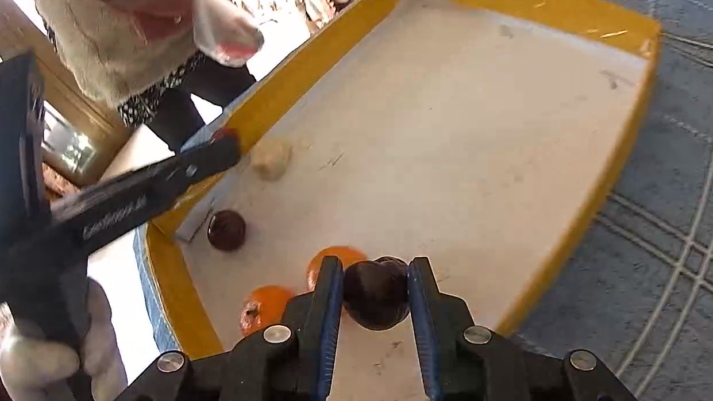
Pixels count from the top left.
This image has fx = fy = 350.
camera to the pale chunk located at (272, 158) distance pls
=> 24.4 centimetres.
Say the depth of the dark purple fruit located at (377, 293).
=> 11.3 centimetres.
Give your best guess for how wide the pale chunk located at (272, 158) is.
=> 3.1 centimetres.
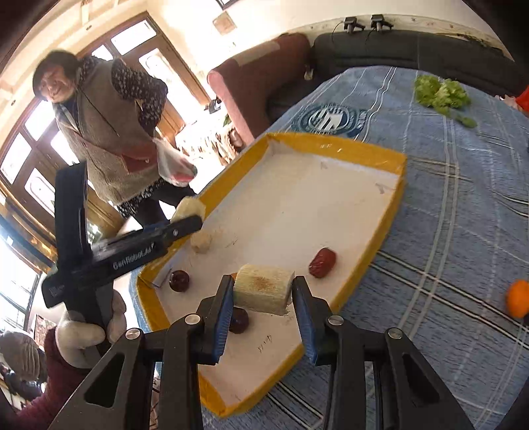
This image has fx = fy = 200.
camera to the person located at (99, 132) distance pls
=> 49.6 centimetres.
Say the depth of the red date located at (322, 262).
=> 17.8 centimetres.
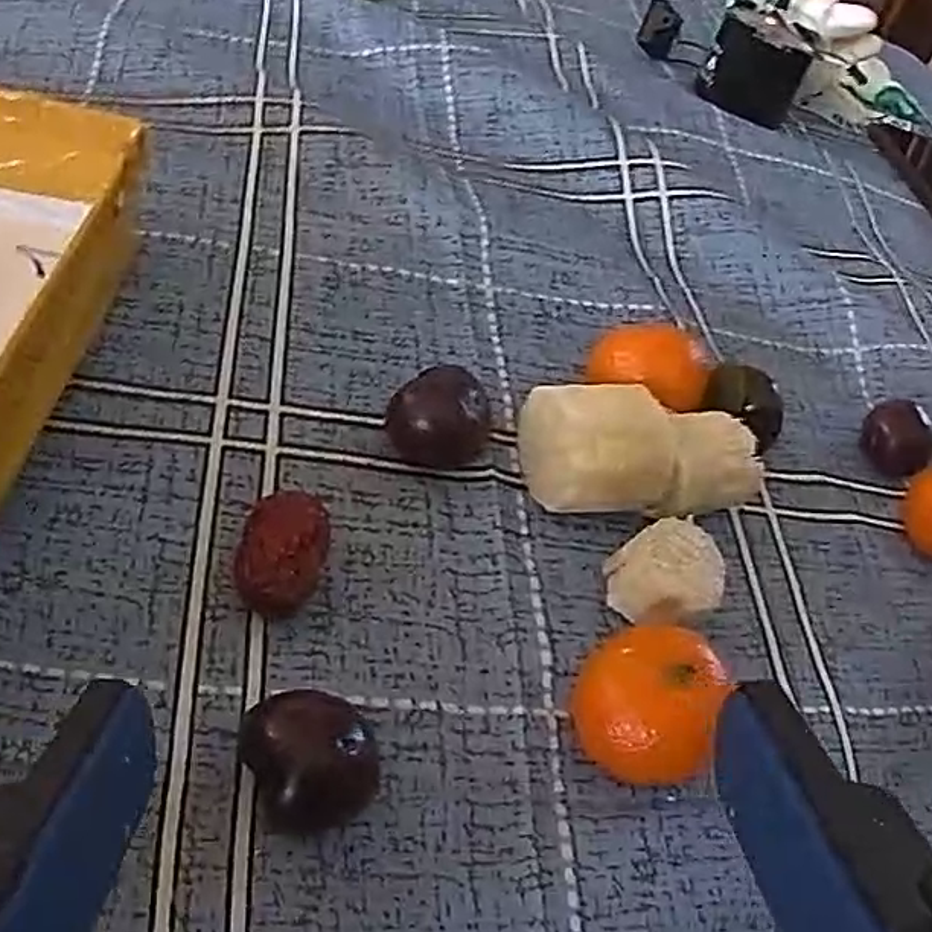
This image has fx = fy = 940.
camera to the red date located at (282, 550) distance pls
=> 20.7 centimetres.
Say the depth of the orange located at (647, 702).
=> 19.2 centimetres.
